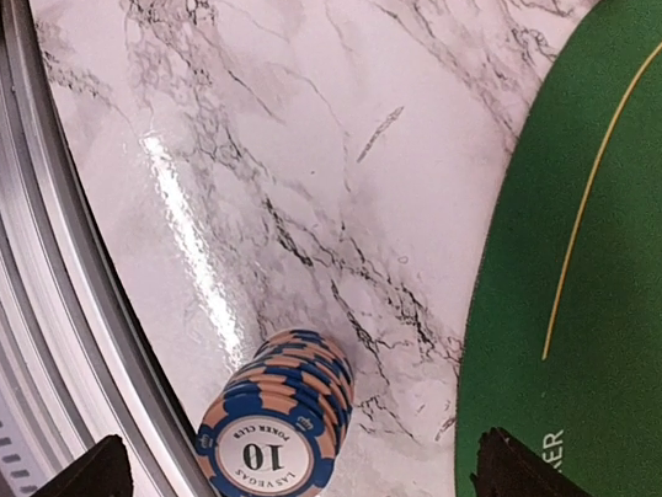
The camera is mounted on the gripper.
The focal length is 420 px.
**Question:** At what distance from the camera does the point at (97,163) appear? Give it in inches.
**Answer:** 6.2

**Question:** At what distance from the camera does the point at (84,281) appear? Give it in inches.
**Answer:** 6.5

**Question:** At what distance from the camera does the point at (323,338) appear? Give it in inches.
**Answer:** 6.1

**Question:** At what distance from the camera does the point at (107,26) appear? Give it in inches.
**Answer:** 6.1

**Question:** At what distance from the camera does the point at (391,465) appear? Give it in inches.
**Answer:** 6.5

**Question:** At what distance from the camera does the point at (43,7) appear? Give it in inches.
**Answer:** 6.0

